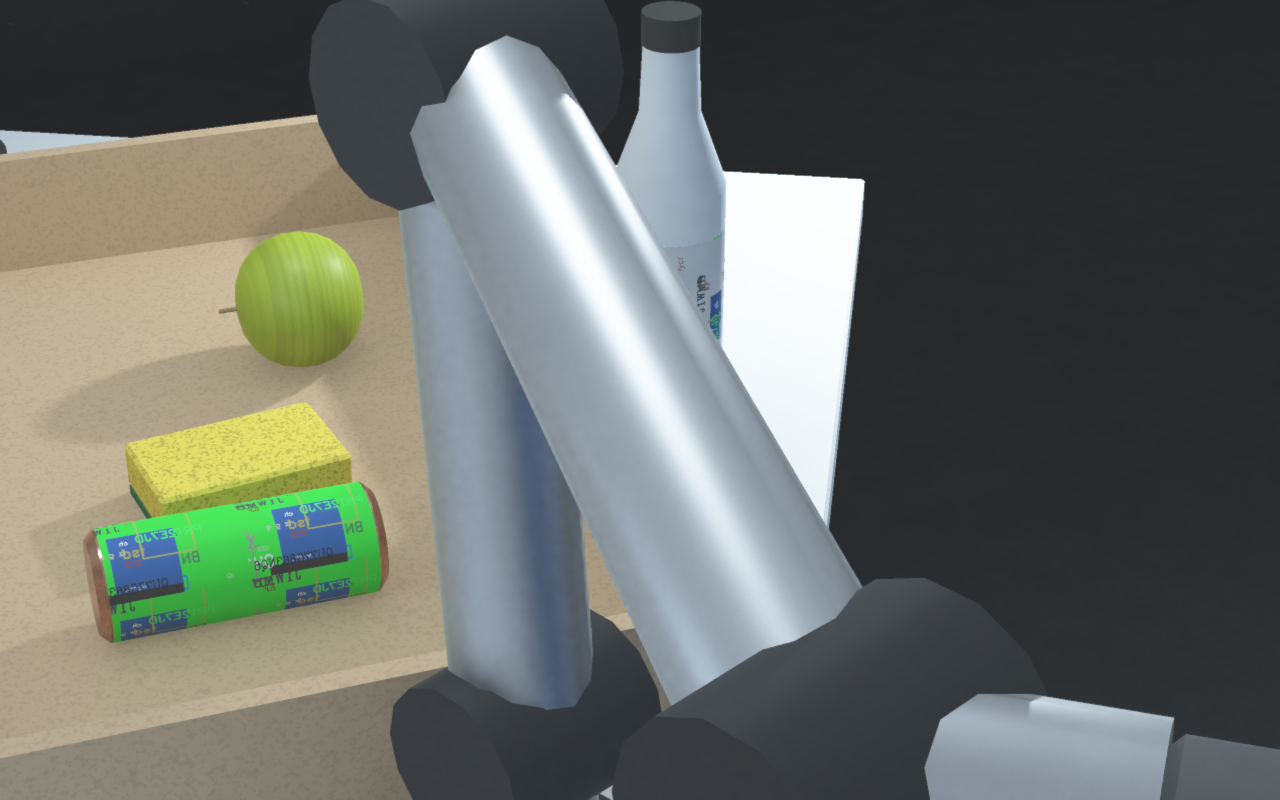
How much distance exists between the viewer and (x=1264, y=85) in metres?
3.837

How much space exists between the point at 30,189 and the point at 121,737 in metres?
0.590

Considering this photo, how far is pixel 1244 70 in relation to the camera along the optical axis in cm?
390.0

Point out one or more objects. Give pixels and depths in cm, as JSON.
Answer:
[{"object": "can", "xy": [235, 561], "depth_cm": 102.5}]

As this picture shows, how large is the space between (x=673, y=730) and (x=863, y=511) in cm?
215.6

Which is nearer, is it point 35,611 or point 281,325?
point 35,611

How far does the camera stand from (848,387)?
288.3cm

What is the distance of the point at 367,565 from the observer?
3.434 feet

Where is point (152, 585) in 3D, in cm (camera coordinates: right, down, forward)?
(-22.0, 8.4, 101.4)

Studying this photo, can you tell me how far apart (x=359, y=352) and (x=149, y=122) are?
2486mm

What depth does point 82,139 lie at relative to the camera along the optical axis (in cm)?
157.9

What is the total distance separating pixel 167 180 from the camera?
4.573 ft

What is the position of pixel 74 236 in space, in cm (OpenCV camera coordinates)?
(-34.9, -10.1, 138.9)

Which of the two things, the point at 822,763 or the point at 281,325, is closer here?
the point at 822,763

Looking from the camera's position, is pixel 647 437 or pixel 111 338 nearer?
pixel 647 437

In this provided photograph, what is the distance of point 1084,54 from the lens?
13.010 feet

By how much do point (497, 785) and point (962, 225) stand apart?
2.611 m

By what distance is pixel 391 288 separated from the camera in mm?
1367
